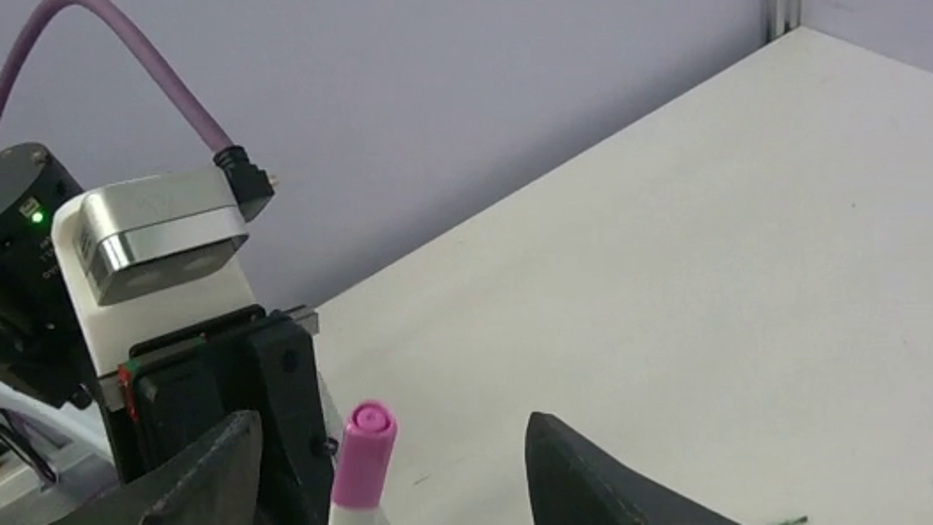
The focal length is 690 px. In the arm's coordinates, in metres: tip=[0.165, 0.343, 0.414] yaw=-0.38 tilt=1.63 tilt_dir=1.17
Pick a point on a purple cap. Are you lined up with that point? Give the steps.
Purple cap: at (371, 426)
Going straight down, the gripper lands: below the image
Gap right in the image ≈ -0.009 m
Gap up in the image ≈ 0.008 m
Image right, in the arm's axes = (cos(yaw), sin(yaw)) = (cos(-0.38), sin(-0.38)) = (0.929, -0.371)
Image up, in the arm's axes = (-sin(yaw), cos(yaw)) = (0.371, 0.929)
Move = gap right × image right + gap up × image up = -0.009 × (0.929, -0.371) + 0.008 × (0.371, 0.929) = (-0.005, 0.011) m
Goal = tip + move = (0.165, 0.343) + (-0.005, 0.011) = (0.160, 0.354) m
Length of the move = √((-0.005)² + 0.011²) = 0.012 m
Lined up (within 0.02 m)? 0.012 < 0.02, so yes
